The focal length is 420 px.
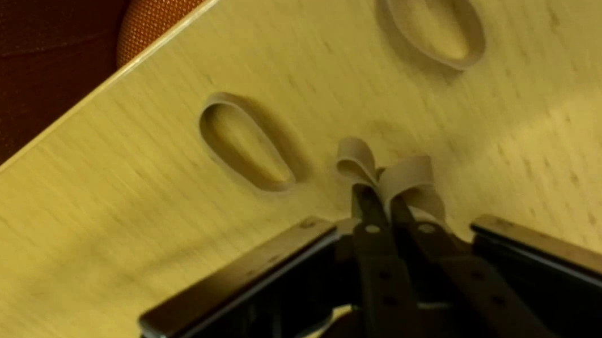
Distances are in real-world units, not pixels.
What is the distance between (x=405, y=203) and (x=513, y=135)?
7.5 centimetres

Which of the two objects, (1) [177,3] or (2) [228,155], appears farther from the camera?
(1) [177,3]

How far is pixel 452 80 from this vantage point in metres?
0.177

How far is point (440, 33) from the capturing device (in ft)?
0.548

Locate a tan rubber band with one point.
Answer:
[410, 176]

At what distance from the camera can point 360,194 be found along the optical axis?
16.1 cm

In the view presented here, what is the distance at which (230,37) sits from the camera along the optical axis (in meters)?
0.167

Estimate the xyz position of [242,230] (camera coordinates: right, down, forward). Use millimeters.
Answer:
(-30, 31, 210)

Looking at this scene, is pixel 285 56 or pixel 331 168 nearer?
pixel 285 56

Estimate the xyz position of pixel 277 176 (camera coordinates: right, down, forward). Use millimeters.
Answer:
(-11, 4, 197)

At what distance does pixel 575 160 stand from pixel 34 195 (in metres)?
0.256

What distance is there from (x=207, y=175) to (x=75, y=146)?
2.30 inches

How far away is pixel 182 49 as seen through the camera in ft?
0.552

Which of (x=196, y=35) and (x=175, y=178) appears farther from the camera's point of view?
(x=175, y=178)

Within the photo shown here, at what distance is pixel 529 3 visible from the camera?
0.163 metres

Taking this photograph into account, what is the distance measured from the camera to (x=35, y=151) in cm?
18.7

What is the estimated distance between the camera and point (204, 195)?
0.200m

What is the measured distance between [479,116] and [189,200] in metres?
0.140
